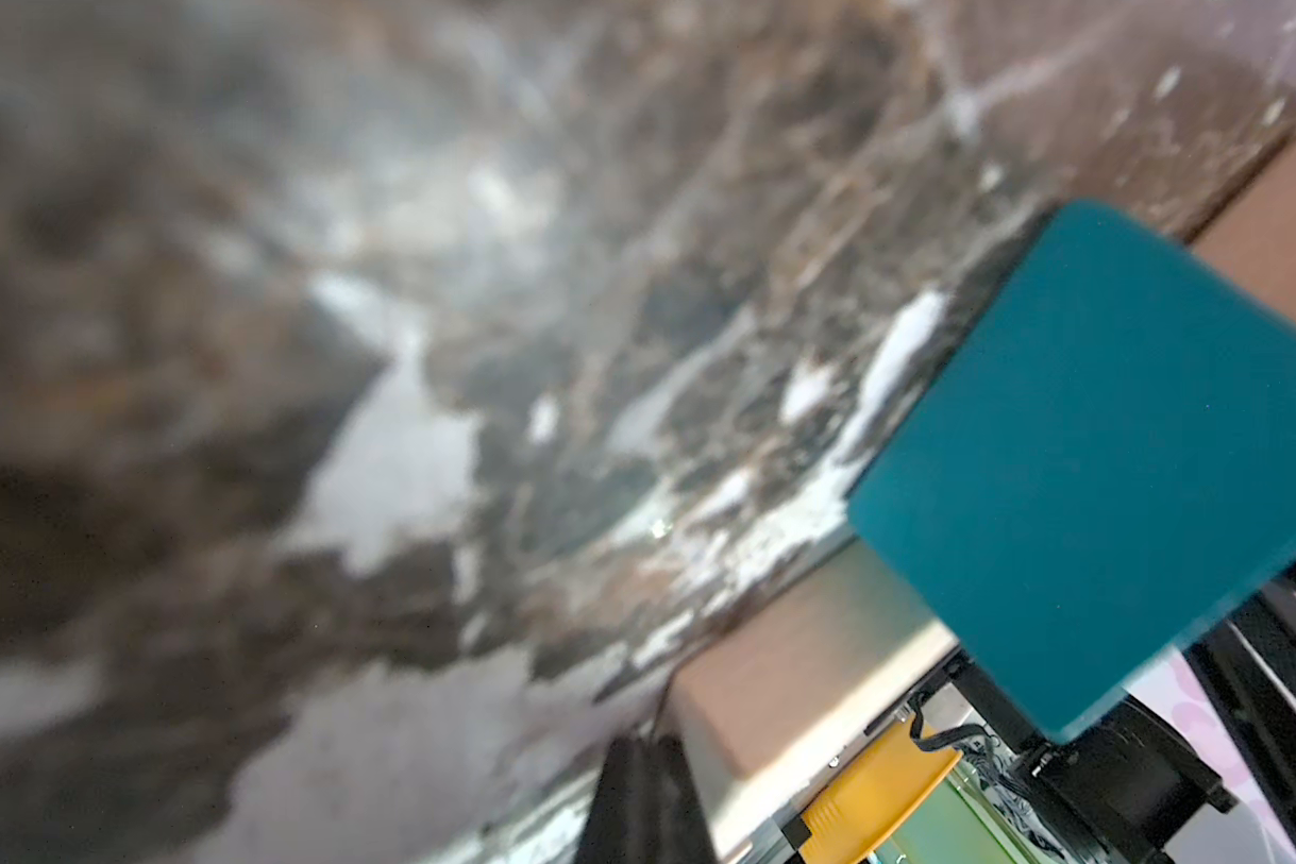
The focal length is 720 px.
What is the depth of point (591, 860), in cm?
7.2
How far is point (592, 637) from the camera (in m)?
0.062
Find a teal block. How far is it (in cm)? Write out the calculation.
Pixel: (1150, 506)
Endpoints: (979, 661), (1252, 302)
Apparent size = sqrt((1252 - 979)^2 + (661 - 302)^2) = 451 px
Real size: about 3.9 cm
Distance from the camera = focal length * real size / apparent size = 720 * 3.9 / 451 = 6.2 cm
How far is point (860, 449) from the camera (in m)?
0.074
